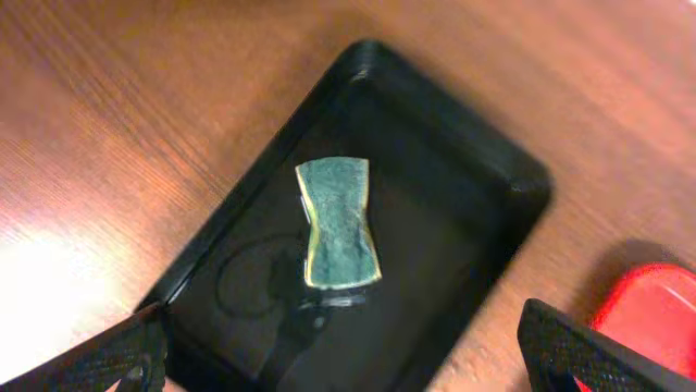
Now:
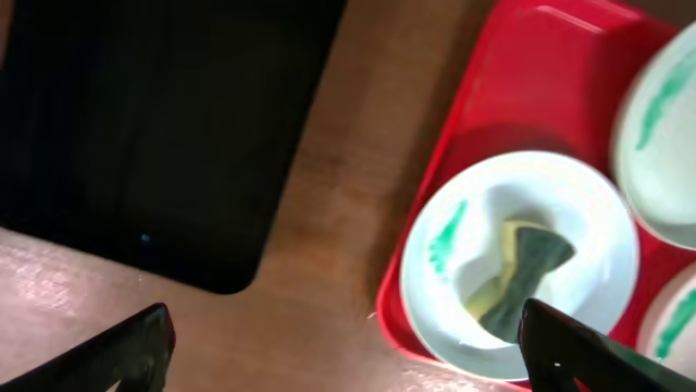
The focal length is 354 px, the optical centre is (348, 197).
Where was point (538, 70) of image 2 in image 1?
[648, 335]
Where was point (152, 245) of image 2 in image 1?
out of view
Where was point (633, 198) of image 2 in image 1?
out of view
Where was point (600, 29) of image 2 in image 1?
out of view
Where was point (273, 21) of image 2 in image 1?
[433, 225]
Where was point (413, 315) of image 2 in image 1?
out of view
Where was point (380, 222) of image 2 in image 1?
out of view
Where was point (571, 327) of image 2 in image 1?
on the gripper
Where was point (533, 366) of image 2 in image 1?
on the gripper
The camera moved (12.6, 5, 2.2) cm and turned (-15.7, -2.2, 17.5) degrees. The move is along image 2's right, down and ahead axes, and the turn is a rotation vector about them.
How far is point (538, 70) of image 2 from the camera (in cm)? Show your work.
Match in image 1: (648, 335)
Lens distortion: small
Without the rotation = (648, 335) rotated by (15.7, 2.2, -17.5) degrees = (675, 140)
Shift in x = 675 - 538 = 137 px
Pixels from centre = 675 - 348 = 327 px
Depth = (focal length * move right - pixels from centre * move ahead) / shift = (354 * 12.6 - 327 * 2.2) / 137 = (4460.4 - 719.4) / 137 = 3741 / 137 = 27.3 cm
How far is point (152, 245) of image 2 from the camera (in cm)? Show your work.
Match in image 1: out of view, so can't triangulate
Depth by eye ≈ 27.4 cm
